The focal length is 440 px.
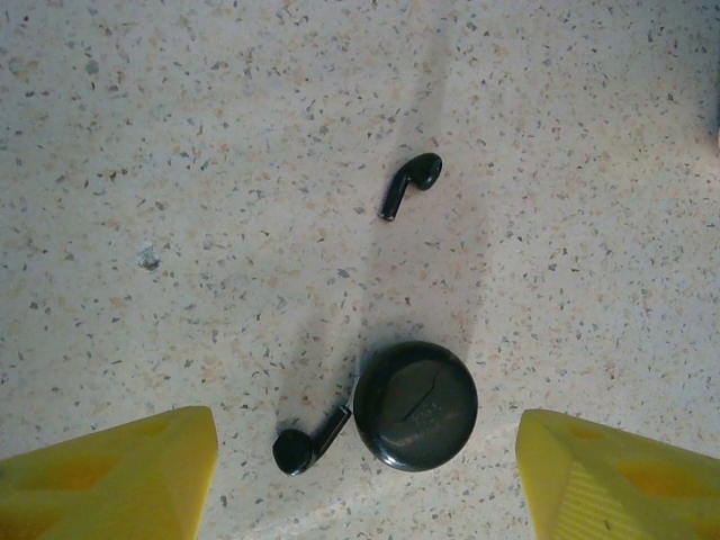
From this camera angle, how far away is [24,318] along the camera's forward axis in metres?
0.15

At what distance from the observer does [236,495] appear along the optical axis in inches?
6.48

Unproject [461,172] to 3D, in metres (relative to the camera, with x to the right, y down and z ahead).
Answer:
(0.044, -0.042, 0.190)

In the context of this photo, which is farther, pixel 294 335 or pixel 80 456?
pixel 294 335

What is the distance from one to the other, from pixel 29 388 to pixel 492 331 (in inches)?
6.98

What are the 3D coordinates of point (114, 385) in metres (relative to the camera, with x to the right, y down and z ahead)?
(-0.088, 0.042, 0.156)

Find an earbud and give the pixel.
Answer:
[309,441]

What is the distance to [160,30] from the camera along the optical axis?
162mm

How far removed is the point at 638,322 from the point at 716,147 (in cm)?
10.2

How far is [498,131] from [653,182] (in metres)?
0.09

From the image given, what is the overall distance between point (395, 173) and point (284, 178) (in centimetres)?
4.6

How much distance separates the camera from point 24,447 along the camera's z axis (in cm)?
14.9

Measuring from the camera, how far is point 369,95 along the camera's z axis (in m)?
0.18

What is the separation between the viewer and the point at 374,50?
18.1 centimetres

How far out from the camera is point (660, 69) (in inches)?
8.54

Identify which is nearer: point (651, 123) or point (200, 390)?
point (200, 390)

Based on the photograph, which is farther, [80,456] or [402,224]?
[402,224]

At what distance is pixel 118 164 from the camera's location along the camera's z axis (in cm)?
15.8

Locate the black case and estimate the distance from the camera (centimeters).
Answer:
[415,405], 16.2 centimeters
